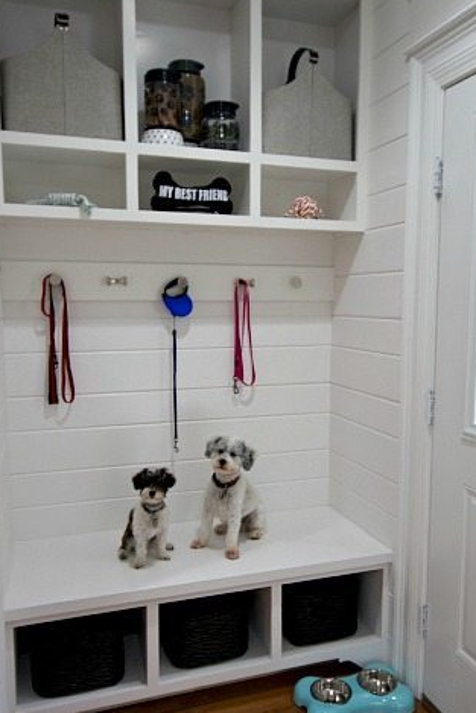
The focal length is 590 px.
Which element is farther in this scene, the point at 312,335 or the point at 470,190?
the point at 312,335

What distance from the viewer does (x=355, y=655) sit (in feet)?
6.90

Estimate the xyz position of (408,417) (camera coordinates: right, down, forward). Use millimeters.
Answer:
(576, 206, 1978)

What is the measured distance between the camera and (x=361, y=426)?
229 cm

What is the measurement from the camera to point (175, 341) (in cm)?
233

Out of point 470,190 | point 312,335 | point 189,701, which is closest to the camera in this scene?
point 470,190

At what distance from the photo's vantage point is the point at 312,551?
2.11 metres

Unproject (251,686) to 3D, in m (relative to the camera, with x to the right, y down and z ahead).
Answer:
(0.05, 1.20, 2.10)

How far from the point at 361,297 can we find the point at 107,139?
1061 millimetres

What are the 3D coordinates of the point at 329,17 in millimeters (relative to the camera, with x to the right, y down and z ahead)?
(351, -1299, 2304)

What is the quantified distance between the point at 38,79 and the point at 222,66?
74 cm

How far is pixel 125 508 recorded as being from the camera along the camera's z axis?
2.33 meters

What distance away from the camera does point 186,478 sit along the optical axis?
2.39 metres

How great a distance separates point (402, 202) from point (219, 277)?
76 cm

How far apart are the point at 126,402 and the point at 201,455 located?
1.24 ft

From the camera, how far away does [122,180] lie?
2203mm

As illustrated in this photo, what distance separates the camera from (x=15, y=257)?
2.13 meters

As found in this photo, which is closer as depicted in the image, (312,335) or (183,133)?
(183,133)

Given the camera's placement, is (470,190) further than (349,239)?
No

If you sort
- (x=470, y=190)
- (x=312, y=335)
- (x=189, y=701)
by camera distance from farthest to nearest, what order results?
1. (x=312, y=335)
2. (x=189, y=701)
3. (x=470, y=190)

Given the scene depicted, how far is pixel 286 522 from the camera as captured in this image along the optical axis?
2387 mm

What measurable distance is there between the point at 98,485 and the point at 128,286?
78 centimetres

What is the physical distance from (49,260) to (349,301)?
1.15m
